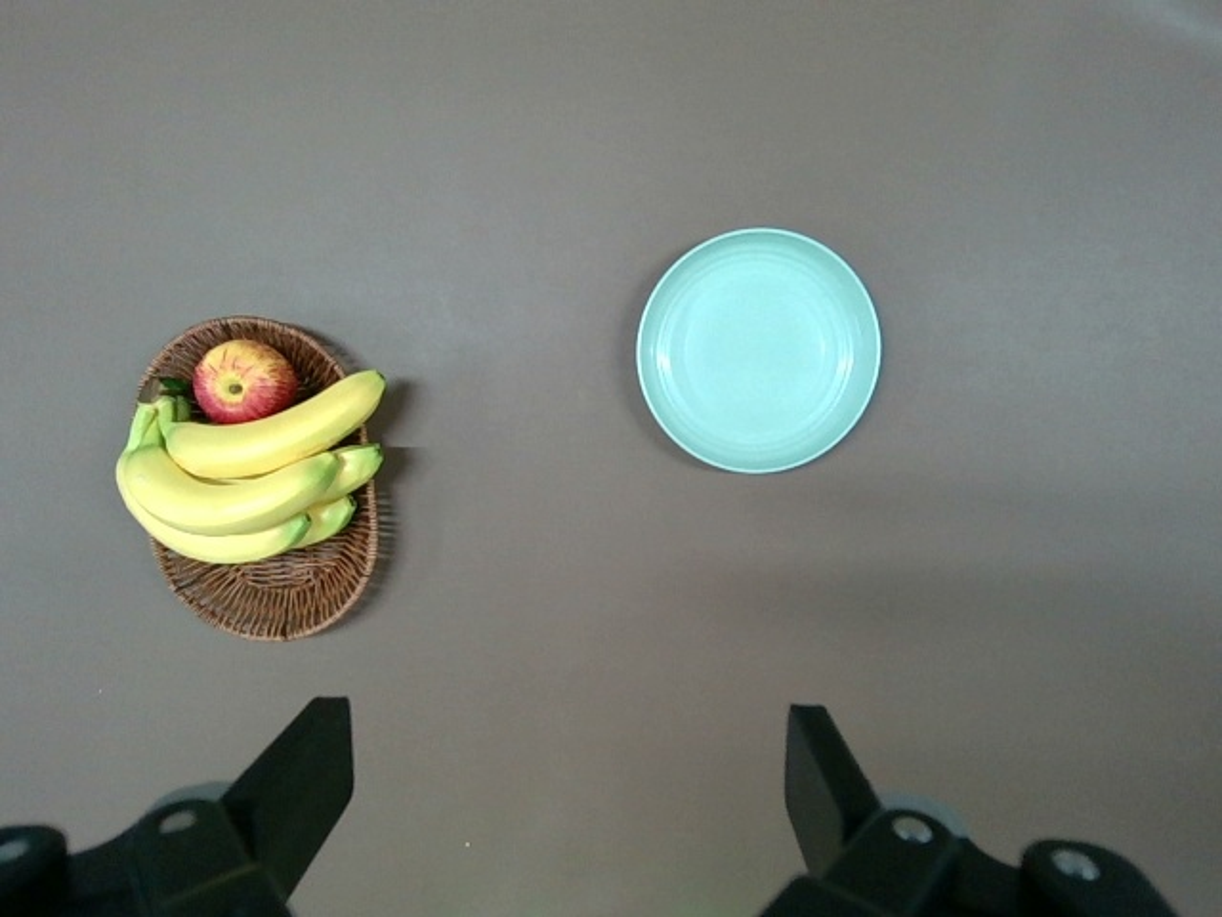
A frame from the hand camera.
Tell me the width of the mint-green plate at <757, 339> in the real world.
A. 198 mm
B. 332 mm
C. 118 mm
A. 198 mm
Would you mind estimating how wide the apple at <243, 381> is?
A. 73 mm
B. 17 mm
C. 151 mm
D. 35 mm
A. 73 mm
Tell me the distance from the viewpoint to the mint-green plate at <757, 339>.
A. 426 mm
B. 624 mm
B. 624 mm
